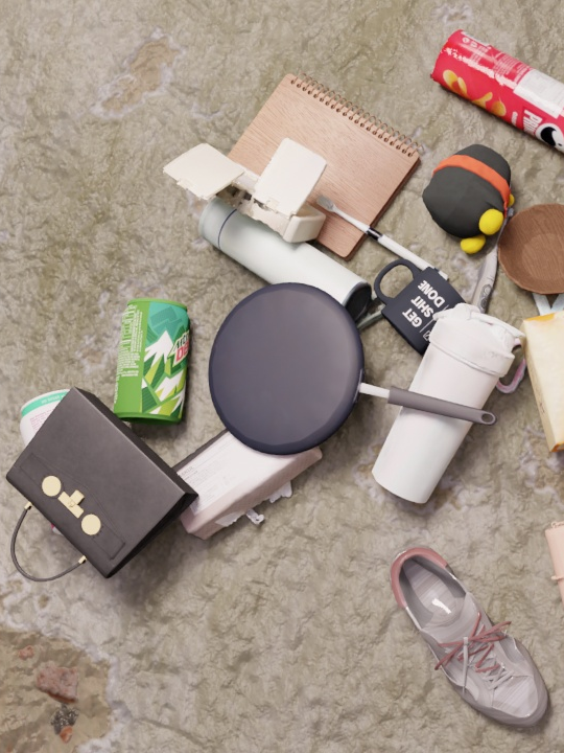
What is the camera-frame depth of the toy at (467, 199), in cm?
112.0
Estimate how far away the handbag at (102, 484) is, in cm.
108.4
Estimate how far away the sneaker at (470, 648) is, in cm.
103.3
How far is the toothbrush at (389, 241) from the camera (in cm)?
115.3
